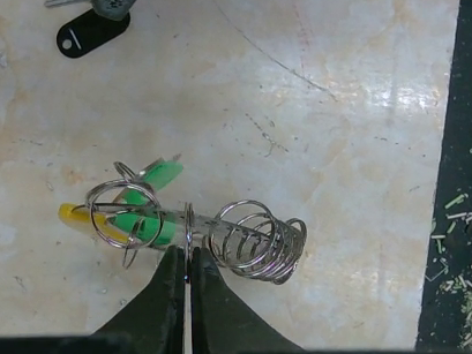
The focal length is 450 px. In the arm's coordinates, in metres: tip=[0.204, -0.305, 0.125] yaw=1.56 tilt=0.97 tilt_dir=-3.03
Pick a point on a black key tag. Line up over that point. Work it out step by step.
Black key tag: at (88, 31)
Going straight down, the gripper lands at: (229, 252)
Gap right in the image ~ -0.082 m
Gap up in the image ~ 0.133 m
Image right, in the arm's axes = (cos(yaw), sin(yaw)) = (cos(1.56), sin(1.56)) = (0.011, 1.000)
Image up, in the arm's axes = (-sin(yaw), cos(yaw)) = (-1.000, 0.011)
Move = gap right * image right + gap up * image up = -0.082 * (0.011, 1.000) + 0.133 * (-1.000, 0.011) = (-0.134, -0.081) m
New position = tip + move = (0.204, -0.305) + (-0.134, -0.081) = (0.070, -0.386) m
Distance to move = sqrt((-0.134)**2 + (-0.081)**2) = 0.157 m
Lined up to begin with (within 0.02 m)? 0.157 >= 0.02, so no
